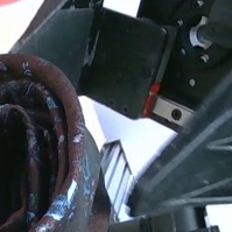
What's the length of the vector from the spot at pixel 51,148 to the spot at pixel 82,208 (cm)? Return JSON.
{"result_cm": 1.8}
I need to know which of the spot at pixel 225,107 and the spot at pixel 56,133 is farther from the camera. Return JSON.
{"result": "spot at pixel 225,107"}
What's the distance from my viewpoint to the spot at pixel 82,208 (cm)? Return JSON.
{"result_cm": 10.5}
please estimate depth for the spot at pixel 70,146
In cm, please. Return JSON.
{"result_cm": 10.6}
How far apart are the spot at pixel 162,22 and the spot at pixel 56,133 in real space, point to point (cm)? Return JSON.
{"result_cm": 14.8}
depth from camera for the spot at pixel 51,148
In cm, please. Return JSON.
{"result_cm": 11.4}
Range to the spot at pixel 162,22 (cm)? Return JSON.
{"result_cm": 24.6}
